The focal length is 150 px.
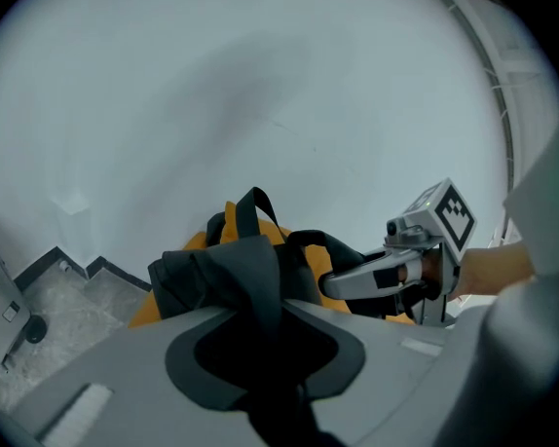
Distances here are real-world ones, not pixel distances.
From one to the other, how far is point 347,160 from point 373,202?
0.671ft

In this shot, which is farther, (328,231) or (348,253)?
(328,231)

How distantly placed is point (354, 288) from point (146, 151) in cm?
63.5

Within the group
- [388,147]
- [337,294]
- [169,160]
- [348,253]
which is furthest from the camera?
[388,147]

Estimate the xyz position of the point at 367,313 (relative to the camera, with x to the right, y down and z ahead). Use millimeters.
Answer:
(114, 112, 155)

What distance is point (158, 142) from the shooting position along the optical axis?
34.8 centimetres

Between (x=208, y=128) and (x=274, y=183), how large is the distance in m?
0.263

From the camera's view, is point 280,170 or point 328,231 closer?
point 280,170

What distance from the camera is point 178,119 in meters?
0.335

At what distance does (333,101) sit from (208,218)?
0.560 m

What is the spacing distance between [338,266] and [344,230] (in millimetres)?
435

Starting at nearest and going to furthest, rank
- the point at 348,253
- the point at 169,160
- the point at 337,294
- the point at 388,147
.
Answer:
the point at 337,294 < the point at 348,253 < the point at 169,160 < the point at 388,147

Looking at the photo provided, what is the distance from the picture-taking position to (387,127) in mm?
423

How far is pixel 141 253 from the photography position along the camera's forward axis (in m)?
0.492

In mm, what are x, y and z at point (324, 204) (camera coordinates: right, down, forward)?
(160, -69, 510)

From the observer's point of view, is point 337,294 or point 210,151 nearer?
point 337,294

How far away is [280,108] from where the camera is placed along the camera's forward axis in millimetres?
373

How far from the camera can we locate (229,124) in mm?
371

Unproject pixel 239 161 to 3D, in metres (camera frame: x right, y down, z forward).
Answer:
(-0.120, -0.191, 0.418)

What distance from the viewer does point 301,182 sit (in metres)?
0.470

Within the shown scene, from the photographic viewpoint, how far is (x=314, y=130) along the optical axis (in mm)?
411

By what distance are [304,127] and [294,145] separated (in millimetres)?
65

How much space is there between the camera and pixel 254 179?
446mm
